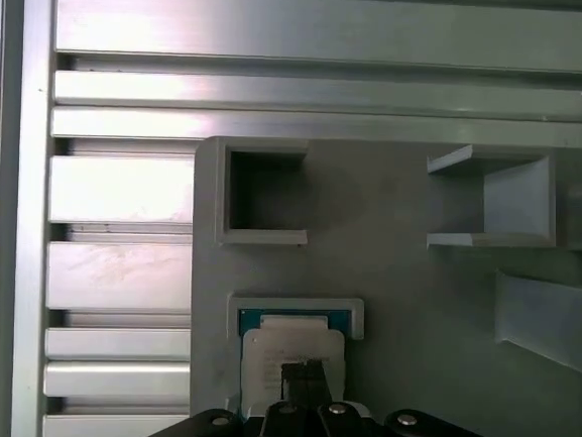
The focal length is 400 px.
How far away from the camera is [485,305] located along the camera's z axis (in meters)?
0.189

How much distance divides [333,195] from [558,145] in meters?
0.117

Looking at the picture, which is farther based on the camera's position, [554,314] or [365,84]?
[365,84]

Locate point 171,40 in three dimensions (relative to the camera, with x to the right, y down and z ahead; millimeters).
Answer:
(-56, -84, 187)

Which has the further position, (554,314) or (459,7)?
(459,7)

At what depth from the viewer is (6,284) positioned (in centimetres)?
17.9

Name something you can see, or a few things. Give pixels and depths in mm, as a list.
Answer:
- pocket [297, 311]: 171 mm

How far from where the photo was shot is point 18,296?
0.179 meters

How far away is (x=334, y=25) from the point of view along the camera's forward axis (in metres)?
0.193

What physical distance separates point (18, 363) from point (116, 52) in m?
0.151

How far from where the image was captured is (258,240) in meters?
0.144

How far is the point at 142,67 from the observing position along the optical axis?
0.189 m

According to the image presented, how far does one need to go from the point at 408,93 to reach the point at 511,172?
0.061m

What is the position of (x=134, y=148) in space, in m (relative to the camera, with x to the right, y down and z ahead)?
(-0.074, -0.033, 0.187)

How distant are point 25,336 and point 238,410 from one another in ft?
0.341

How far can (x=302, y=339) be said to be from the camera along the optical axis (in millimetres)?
166

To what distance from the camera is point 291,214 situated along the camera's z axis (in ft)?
0.600

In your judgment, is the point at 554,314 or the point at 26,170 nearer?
the point at 554,314
